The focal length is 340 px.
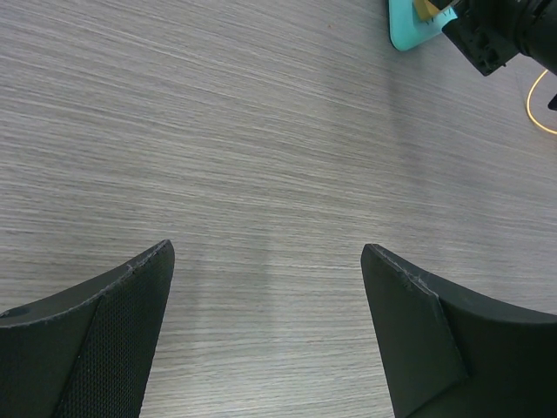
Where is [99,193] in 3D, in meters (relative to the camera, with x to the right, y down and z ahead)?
(-0.115, -0.011, 0.217)

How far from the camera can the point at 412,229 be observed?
318 millimetres

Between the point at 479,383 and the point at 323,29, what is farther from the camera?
the point at 323,29

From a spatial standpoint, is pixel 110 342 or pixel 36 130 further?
pixel 36 130

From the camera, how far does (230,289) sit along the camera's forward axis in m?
0.23

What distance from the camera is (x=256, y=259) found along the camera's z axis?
0.25 metres

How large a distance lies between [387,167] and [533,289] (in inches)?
8.51

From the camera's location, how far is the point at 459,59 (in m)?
0.44

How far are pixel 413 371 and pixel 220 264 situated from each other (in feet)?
0.52

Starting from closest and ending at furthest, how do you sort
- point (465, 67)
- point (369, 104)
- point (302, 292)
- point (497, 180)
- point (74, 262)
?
point (74, 262) < point (302, 292) < point (369, 104) < point (497, 180) < point (465, 67)

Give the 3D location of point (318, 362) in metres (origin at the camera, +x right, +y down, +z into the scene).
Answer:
(0.028, 0.109, 0.244)

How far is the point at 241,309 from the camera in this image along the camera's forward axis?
0.764ft

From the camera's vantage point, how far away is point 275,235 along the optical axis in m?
0.26

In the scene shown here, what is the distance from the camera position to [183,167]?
244 mm

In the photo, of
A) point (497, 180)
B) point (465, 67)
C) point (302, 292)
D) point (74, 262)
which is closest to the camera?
point (74, 262)

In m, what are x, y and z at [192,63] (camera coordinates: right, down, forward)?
(-0.070, -0.119, 0.273)

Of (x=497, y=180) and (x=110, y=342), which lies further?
(x=497, y=180)

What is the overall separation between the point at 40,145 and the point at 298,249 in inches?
7.30

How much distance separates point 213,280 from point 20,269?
11.0 centimetres

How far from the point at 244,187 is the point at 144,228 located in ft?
0.26

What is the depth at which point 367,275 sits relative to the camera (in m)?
0.14

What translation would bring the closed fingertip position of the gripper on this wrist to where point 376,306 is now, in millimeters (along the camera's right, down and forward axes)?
(41, 19, -17)

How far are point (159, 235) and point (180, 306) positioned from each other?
0.05 metres

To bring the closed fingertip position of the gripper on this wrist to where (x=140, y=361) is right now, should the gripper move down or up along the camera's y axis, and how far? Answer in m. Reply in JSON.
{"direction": "down", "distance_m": 0.032}

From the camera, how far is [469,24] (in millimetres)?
289

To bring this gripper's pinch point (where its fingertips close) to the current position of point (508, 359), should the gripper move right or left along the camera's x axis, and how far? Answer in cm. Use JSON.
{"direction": "right", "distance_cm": 4.4}

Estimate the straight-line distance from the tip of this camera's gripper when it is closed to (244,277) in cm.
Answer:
9.7
